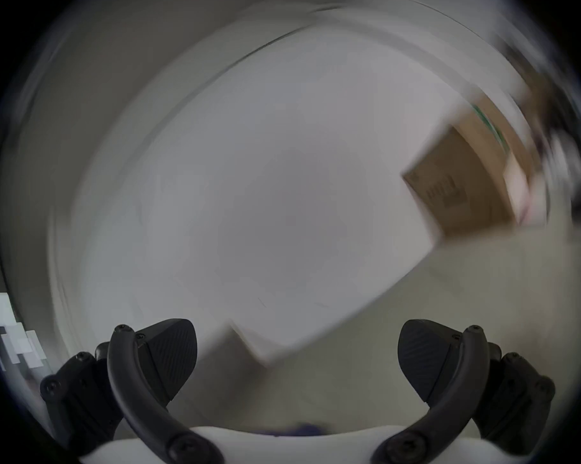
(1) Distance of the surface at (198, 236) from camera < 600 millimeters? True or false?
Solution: false
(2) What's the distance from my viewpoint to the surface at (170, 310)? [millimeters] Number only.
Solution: 1268
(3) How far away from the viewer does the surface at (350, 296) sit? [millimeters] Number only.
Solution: 1037
